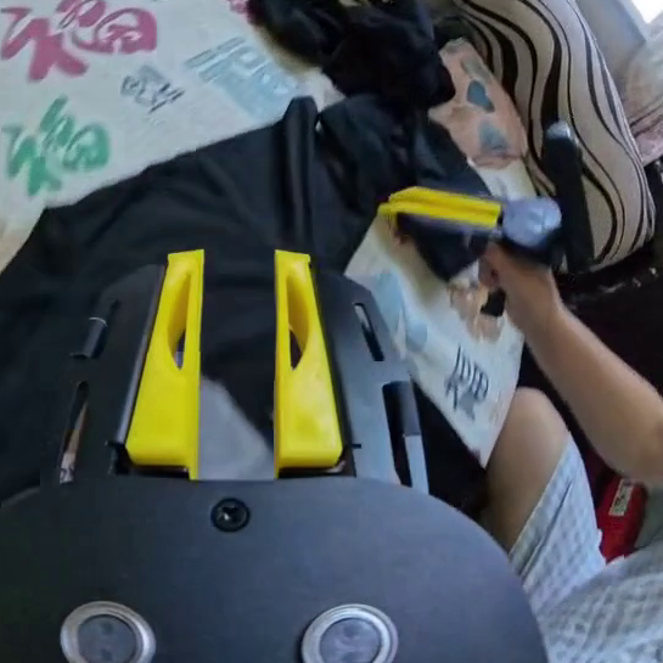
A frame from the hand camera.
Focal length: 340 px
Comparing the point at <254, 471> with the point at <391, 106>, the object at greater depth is the point at <391, 106>.
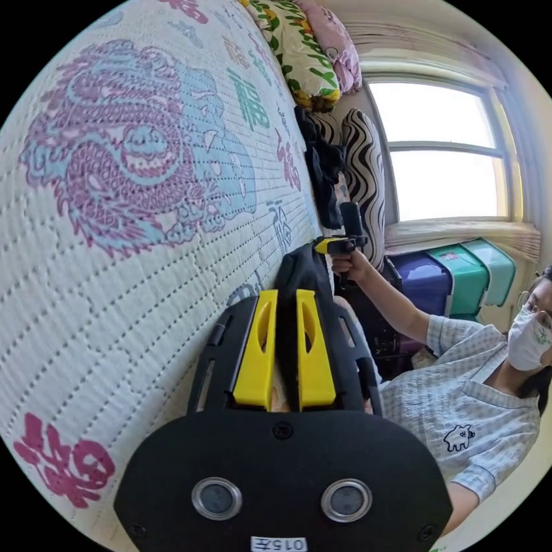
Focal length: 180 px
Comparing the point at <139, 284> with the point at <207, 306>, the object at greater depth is the point at <207, 306>.
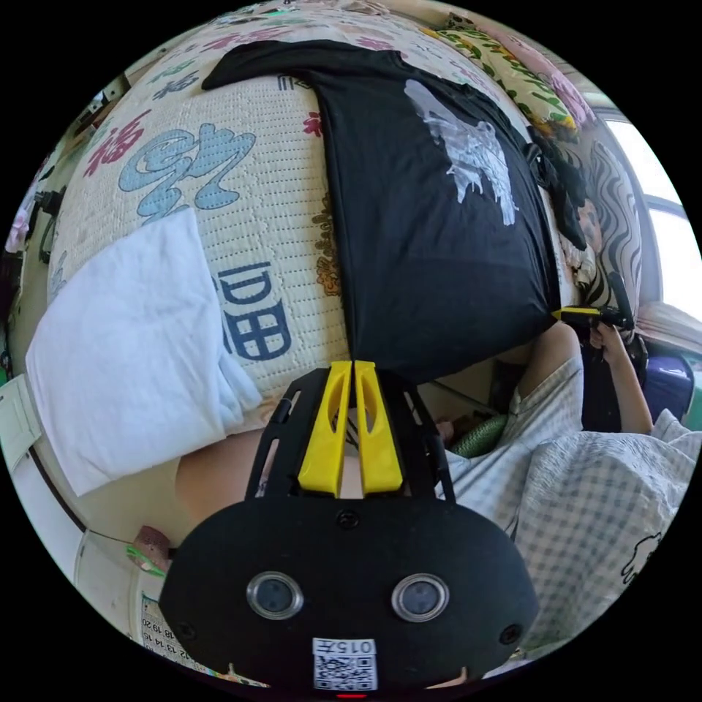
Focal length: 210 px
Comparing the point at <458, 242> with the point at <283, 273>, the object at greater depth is the point at <458, 242>.
